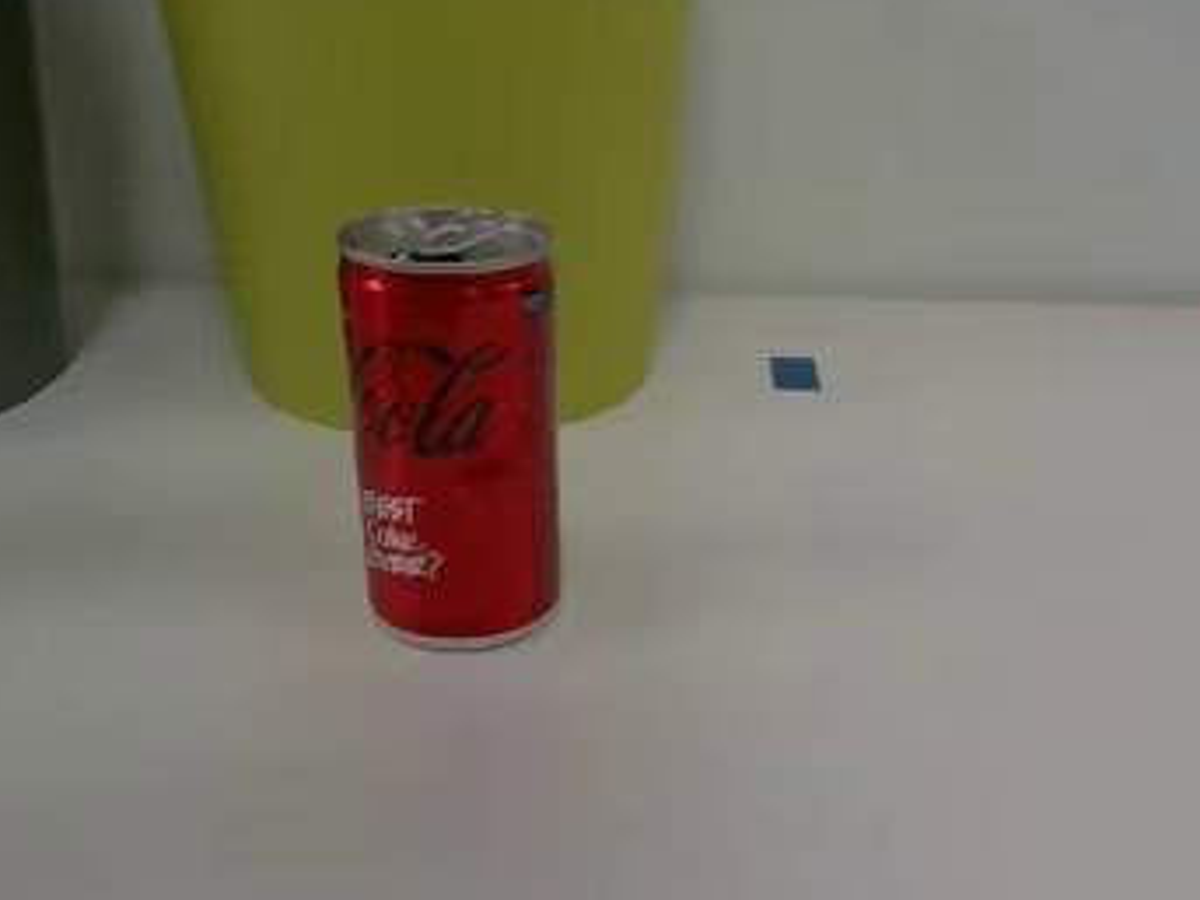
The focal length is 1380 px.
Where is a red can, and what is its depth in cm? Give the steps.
Pixel: (453, 428)
Endpoints: (445, 211), (452, 641)
Span in the image = sqrt((452 - 445)^2 + (641 - 211)^2) = 430 px
Physical span ≈ 11.0 cm
Depth = focal length * physical span / span in the image = 1380 * 11.0 / 430 = 35.3 cm
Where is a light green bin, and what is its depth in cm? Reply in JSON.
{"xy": [404, 15], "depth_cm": 40.5}
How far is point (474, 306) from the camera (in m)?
0.315
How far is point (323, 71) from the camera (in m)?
0.415
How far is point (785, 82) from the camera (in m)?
0.603
